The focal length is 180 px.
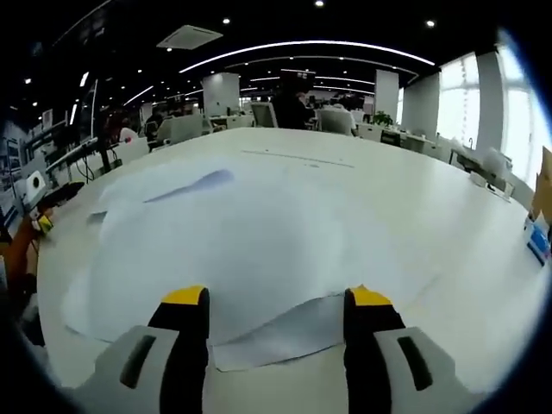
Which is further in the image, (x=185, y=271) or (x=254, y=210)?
(x=254, y=210)

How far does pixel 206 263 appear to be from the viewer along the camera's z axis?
142mm

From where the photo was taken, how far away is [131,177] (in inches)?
13.08

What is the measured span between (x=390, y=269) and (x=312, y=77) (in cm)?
330.6

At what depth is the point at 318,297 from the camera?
116 millimetres

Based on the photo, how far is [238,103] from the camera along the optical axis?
215.19 inches

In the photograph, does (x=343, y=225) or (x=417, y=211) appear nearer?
(x=343, y=225)

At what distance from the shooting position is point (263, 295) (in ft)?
0.388

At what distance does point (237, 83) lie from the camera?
5123 mm

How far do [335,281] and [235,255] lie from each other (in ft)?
0.282

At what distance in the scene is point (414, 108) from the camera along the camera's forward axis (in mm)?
3673

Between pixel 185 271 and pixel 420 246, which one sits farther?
pixel 420 246

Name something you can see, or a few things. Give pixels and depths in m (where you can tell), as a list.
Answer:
- table (448, 233)
- papers (241, 250): 0.157 m

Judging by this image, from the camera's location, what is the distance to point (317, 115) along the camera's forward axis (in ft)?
7.021

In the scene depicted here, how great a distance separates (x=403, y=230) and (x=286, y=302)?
16.3cm

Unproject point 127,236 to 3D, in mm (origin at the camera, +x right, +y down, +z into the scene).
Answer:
(-178, 32, 161)

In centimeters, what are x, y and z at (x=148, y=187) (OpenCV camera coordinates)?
(-23.6, -4.1, 27.5)

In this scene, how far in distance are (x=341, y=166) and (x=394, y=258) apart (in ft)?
0.878
